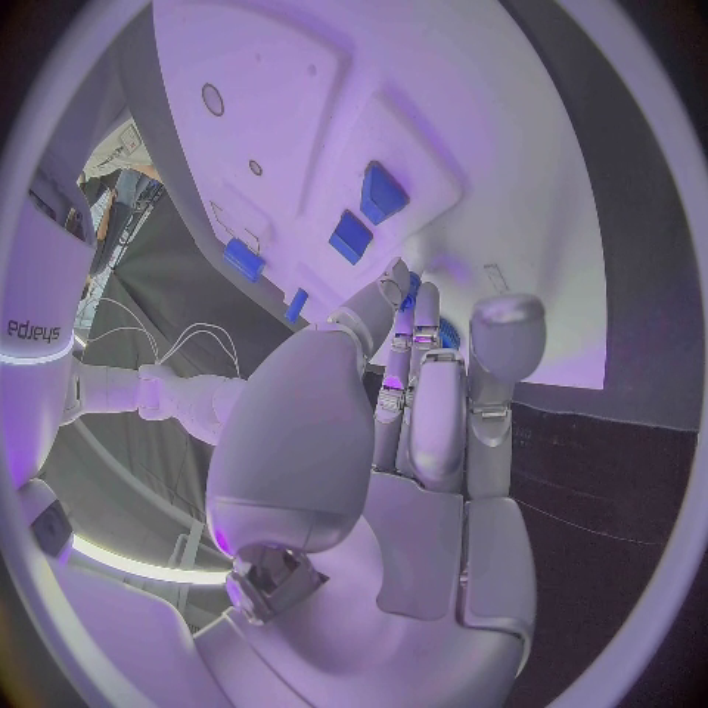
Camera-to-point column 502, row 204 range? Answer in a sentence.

The camera sees point column 502, row 204 at a depth of 0.065 metres.

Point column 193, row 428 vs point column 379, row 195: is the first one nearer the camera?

No

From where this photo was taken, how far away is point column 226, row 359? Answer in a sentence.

The estimated depth of point column 226, row 359 from the camera is 1.038 metres.

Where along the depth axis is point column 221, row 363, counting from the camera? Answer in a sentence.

The camera is separated from point column 221, row 363 by 1.043 metres.

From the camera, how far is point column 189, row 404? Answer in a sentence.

Relative to the camera, point column 189, row 404 sits at a depth of 0.291 metres.

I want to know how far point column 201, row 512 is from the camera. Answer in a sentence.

Seen from the camera, point column 201, row 512 lies at a depth of 0.895 metres.

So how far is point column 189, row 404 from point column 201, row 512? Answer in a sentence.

Going straight from point column 189, row 404 to point column 201, row 512 covers 1.165 metres.

